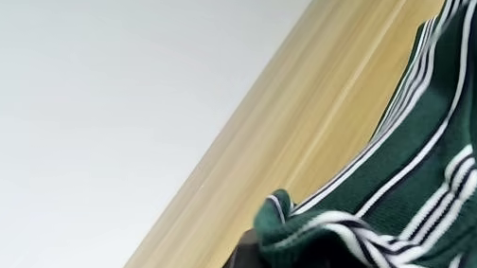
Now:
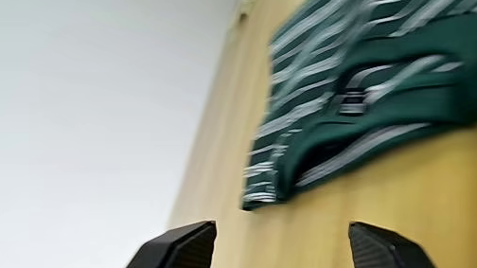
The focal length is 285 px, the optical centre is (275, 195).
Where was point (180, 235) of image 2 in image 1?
on the gripper
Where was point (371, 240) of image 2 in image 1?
on the gripper
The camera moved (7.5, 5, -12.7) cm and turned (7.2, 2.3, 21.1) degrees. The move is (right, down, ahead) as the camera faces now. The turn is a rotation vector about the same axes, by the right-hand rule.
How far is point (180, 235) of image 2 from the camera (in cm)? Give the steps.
Same point in image 1: it moves with the camera, so can't triangulate
Estimated depth ~ 7.9 cm
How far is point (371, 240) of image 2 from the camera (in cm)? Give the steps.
Same point in image 1: it moves with the camera, so can't triangulate
Estimated depth ~ 8.0 cm
